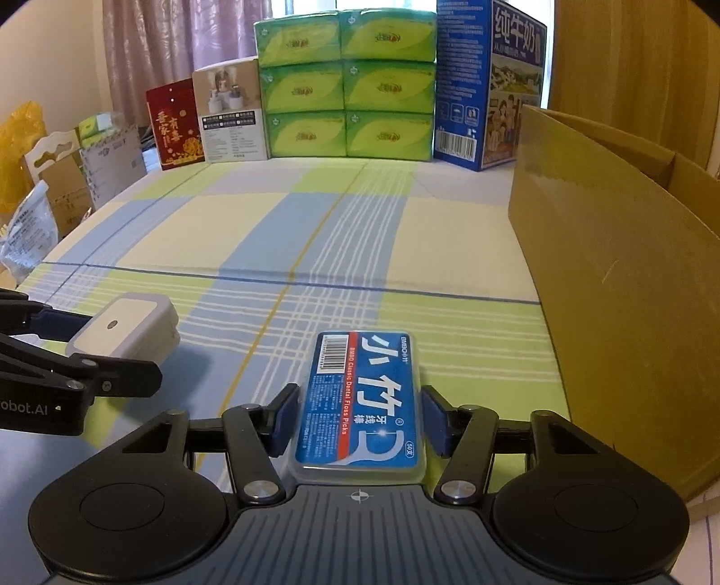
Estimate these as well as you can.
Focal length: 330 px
Q: I'd like the distance from the camera to the spot at (645, 375). Reply in plain English.
A: Depth: 93 mm.
Q: delta depth the spot at (248, 244) vs the spot at (617, 394)? Reply in plain English.
A: Around 193 mm deeper.
Q: Tell me how far into the scene the spot at (124, 326) sits, measured from the camera. Reply in plain English.
A: That's 150 mm.
Q: I want to know how far the spot at (325, 430) is from the spot at (617, 394). Reply in plain English.
A: Somewhere around 125 mm.
Q: Kindly provide the distance between the spot at (326, 429) and the spot at (645, 375). Reply in plain English.
A: 125 mm or so.
Q: What's the camera's distance to the spot at (326, 429)? Reply in plain English.
A: Close to 117 mm.
Q: how far away is the spot at (248, 244) from the spot at (174, 177)
Reply in plain English.
A: Straight line: 324 mm.
Q: What depth does the camera see the spot at (174, 177) at? Reply in plain English.
A: I'd say 486 mm.
